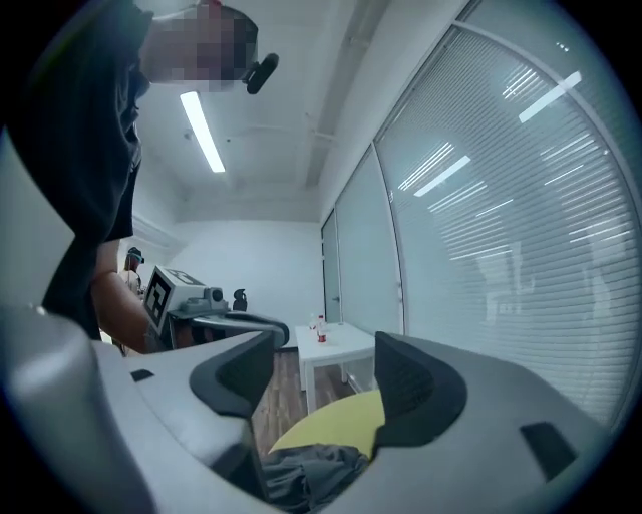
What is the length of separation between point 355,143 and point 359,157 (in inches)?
10.71

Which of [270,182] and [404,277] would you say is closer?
[404,277]

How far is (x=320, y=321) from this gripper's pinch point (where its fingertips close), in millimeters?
1025

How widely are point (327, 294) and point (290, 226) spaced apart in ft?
4.90

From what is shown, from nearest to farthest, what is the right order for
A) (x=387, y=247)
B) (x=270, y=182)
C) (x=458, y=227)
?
(x=458, y=227)
(x=387, y=247)
(x=270, y=182)

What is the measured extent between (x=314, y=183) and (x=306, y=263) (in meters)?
1.86

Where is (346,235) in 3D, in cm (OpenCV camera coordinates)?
(28.4, -25.7, 174.8)

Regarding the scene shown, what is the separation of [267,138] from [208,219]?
76.58 inches

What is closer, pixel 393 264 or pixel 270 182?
pixel 393 264

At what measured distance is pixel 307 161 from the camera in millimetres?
2440

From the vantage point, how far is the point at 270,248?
2.77 metres

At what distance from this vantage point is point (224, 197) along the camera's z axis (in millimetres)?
2788

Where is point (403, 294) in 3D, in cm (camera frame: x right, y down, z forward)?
(50.4, 23.0, 86.3)

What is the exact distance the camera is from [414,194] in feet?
2.50

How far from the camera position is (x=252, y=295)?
2.52 metres

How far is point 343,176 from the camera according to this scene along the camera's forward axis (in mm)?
1764

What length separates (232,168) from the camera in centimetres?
240.5

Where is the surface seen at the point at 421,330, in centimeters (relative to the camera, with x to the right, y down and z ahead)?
(54.9, 40.5, 70.6)

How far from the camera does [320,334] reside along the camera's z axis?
1010 mm

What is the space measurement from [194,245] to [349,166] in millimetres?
3078

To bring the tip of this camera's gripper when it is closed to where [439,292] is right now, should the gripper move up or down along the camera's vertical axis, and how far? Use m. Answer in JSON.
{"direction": "down", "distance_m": 0.117}

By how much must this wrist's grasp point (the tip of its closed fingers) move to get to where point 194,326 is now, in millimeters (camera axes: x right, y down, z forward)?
(-122, 17, 12)

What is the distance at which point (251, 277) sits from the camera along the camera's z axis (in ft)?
8.48

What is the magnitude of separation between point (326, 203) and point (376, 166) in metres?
1.51

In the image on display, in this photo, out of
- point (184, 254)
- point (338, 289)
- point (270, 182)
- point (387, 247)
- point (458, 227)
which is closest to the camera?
point (458, 227)

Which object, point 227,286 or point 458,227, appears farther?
point 227,286

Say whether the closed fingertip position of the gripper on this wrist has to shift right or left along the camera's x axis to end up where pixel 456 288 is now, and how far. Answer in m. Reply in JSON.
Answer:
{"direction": "right", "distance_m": 0.597}
